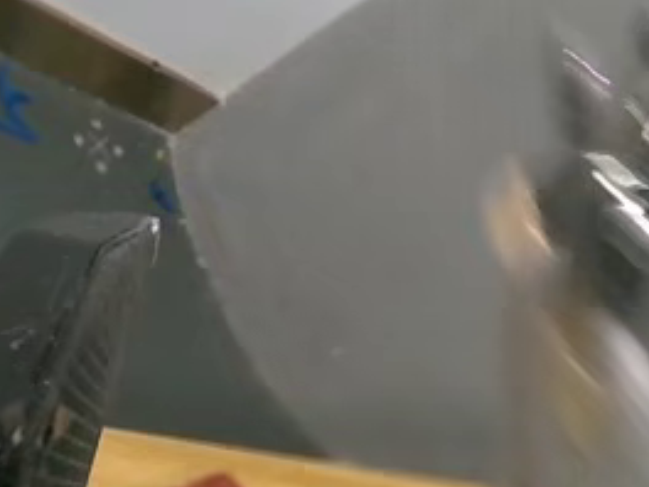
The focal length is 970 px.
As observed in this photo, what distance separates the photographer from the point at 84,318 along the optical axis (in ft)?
0.245

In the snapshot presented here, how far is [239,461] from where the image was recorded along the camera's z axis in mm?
381

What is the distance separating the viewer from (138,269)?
97mm

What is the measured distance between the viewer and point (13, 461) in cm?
6.4

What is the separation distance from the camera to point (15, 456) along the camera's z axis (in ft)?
0.209
